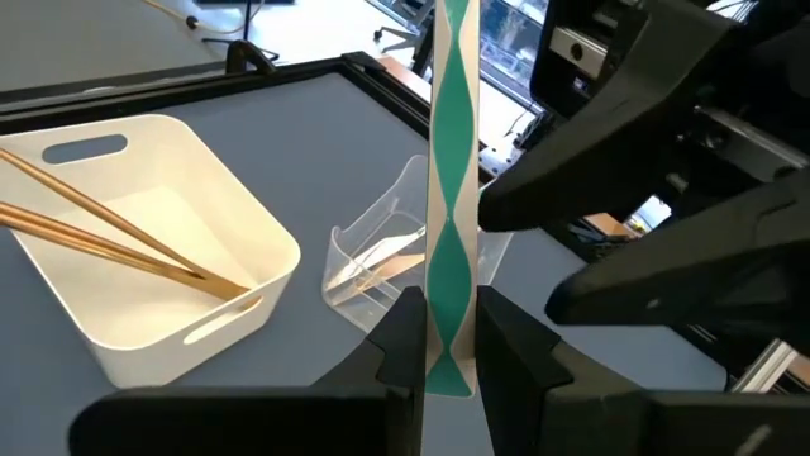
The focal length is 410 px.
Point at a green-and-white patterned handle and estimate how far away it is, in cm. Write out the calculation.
Pixel: (451, 276)
Edges: (428, 197), (477, 198)
Size in the image = sqrt((477 - 428)**2 + (198 - 197)**2) = 49 px
True size ~ 1.1 cm
Depth = focal length * true size / size in the image = 410 * 1.1 / 49 = 9.2 cm
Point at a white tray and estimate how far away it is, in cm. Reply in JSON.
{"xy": [241, 248], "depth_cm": 35.7}
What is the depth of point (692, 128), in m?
0.122
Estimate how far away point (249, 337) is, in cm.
33.3
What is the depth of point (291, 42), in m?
2.612
